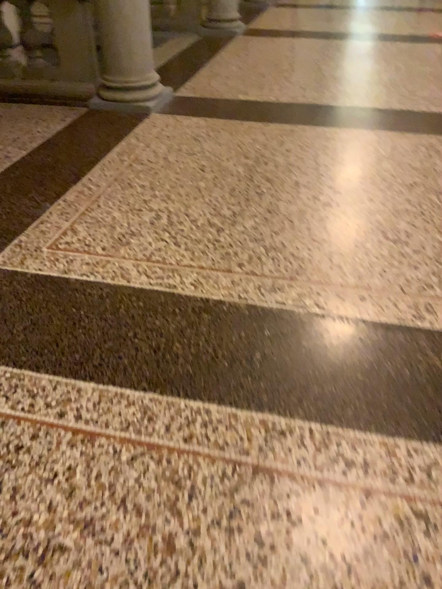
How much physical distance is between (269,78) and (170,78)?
100cm

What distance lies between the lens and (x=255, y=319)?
6.29 feet

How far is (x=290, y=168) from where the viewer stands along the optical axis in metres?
3.14

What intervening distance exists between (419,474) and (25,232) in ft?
6.71

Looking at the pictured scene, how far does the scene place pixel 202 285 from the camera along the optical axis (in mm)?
2092

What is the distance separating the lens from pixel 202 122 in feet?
12.6

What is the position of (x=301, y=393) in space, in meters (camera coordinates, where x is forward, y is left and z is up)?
(1.61, -0.27, -0.35)

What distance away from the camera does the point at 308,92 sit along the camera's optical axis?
4578 millimetres

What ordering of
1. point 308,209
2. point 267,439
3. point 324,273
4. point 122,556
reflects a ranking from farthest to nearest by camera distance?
1. point 308,209
2. point 324,273
3. point 267,439
4. point 122,556

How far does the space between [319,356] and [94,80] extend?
129 inches

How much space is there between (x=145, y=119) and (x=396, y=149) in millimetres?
1906

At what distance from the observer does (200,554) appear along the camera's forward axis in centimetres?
120

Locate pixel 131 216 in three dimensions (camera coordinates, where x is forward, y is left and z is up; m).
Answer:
(2.60, 0.47, 0.38)

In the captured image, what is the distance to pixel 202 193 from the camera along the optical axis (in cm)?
282

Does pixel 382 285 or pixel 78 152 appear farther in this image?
pixel 78 152

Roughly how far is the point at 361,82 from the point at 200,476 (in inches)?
179

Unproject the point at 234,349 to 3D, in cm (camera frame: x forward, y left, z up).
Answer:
(178, -5, -22)

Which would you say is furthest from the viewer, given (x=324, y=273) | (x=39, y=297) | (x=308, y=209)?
(x=308, y=209)

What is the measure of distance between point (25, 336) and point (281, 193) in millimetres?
1639

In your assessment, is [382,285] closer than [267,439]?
No

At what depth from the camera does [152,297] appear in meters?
2.03

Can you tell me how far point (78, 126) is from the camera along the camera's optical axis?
376 cm

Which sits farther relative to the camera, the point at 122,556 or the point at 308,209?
the point at 308,209
